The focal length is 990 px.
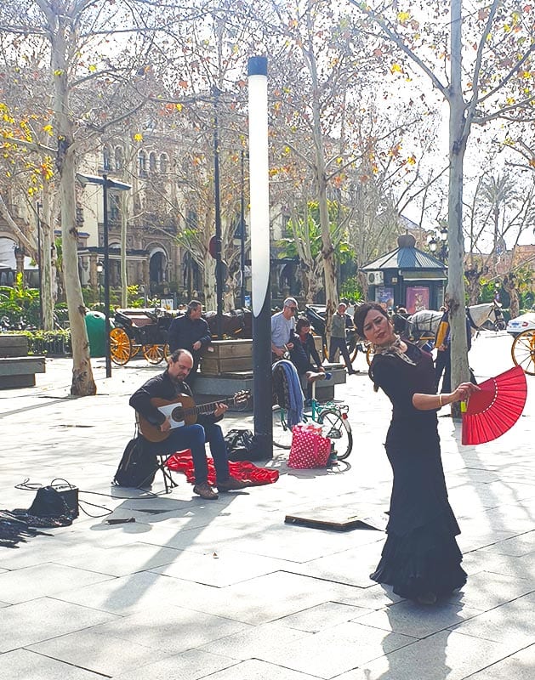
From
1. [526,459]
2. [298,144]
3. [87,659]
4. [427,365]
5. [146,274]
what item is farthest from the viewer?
[146,274]

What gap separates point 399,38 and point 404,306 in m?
17.4

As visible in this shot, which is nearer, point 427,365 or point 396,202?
point 427,365

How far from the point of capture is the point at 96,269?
5522cm

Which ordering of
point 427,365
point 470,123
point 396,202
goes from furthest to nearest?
point 396,202 > point 470,123 > point 427,365

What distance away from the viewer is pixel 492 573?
5941mm

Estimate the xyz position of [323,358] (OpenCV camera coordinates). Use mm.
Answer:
(1293, 421, 22906)

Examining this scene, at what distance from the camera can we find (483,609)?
17.1 ft

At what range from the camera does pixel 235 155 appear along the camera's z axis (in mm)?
36750

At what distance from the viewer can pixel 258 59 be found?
33.6 ft

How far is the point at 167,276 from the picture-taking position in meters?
72.6

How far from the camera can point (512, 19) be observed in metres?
14.8

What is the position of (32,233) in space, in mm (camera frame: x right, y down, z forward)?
(-13082, -5949, 55438)

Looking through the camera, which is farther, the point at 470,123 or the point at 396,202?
the point at 396,202

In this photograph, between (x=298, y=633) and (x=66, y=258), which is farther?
(x=66, y=258)

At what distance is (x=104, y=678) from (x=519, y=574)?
2.73 meters

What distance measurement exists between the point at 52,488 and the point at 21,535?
2.18 feet

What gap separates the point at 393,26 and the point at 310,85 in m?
10.1

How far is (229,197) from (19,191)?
10.2 metres

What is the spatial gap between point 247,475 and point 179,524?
1880 millimetres

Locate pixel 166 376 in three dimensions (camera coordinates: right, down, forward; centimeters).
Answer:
(-87, 32, 857)

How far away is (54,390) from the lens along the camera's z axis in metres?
19.4

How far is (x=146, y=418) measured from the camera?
8.48 metres
